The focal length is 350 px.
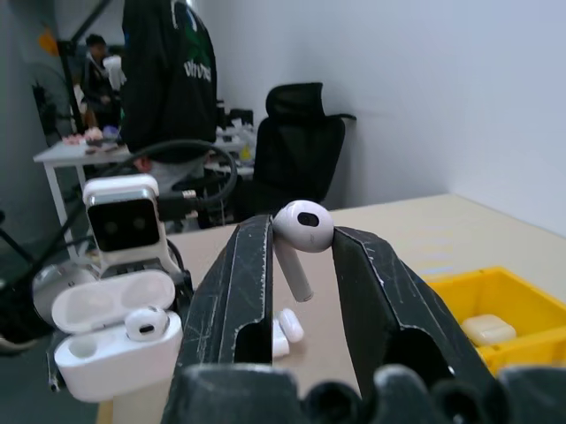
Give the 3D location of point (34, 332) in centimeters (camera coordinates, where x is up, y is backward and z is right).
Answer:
(-10.2, -29.2, -20.5)

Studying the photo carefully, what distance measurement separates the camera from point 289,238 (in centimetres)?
10.0

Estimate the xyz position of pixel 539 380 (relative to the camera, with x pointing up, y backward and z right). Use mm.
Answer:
(-21, -44, 33)

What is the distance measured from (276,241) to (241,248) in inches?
1.30

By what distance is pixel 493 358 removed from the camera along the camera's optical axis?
293 mm

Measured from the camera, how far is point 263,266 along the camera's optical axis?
6.9 centimetres

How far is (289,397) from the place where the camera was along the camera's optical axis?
44mm

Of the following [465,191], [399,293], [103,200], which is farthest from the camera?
[465,191]

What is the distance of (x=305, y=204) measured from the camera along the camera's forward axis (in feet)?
0.339

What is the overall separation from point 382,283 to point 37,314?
309 mm

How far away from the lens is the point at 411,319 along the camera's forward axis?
6.1 cm

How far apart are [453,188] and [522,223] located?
0.193 meters

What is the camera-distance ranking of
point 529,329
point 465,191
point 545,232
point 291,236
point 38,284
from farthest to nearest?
1. point 465,191
2. point 545,232
3. point 529,329
4. point 38,284
5. point 291,236

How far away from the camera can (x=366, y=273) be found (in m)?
0.071

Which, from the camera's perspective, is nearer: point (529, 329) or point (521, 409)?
point (521, 409)

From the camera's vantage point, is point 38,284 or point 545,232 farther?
point 545,232

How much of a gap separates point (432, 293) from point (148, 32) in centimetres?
118.2

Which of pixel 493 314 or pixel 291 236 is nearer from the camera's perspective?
pixel 291 236

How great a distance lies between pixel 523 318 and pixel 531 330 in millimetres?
15

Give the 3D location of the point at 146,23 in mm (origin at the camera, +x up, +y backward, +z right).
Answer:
(556, -1026, -390)

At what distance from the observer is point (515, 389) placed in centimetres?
4.3

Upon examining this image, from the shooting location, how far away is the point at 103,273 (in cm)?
22.6
